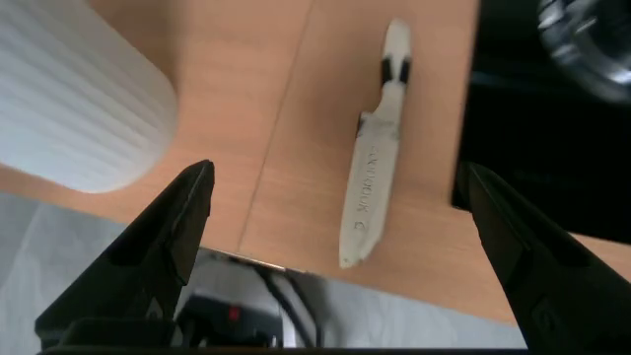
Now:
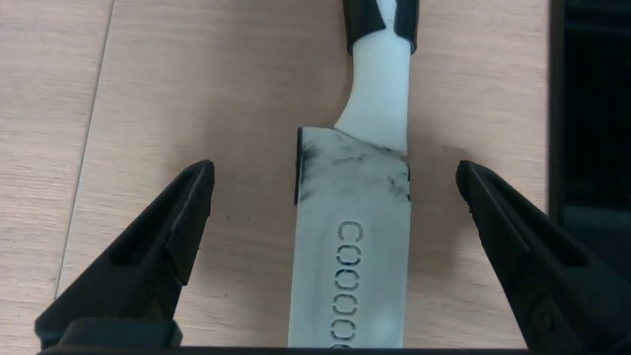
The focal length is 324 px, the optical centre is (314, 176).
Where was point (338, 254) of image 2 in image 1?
[371, 153]
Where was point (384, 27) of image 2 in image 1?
[399, 75]
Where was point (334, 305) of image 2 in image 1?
[368, 171]
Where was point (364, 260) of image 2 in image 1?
[381, 157]
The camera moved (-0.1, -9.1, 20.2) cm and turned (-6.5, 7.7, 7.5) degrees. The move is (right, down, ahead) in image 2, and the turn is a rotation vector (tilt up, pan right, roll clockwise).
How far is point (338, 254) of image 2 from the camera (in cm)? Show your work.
Same point in image 1: (371, 153)
Lens distortion: small
Corrected for the turn = (371, 153) rotated by (6.5, -7.7, -7.5) degrees = (322, 112)
Disparity in y = 112 - 254 = -142 px
Pixels from centre = 112 - 176 = -64 px
Depth = (focal length · move down - pixels from centre · move ahead) / disparity = (324 · (-9.1) - (-64) · 20.2) / (-142) = (-2948.4 - (-1292.8)) / (-142) = -1655.6 / (-142) = 11.7 cm
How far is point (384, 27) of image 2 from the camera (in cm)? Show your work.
Same point in image 1: (399, 75)
Lens distortion: small
Corrected for the turn = (399, 75) rotated by (6.5, -7.7, -7.5) degrees = (340, 28)
Disparity in x = 340 - 384 = -44 px
Pixels from centre = 340 - 314 = 26 px
Depth = (focal length · move right - pixels from centre · move ahead) / disparity = (324 · (-0.1) - 26 · 20.2) / (-44) = (-32.4 - 525.2) / (-44) = -557.6 / (-44) = 12.7 cm
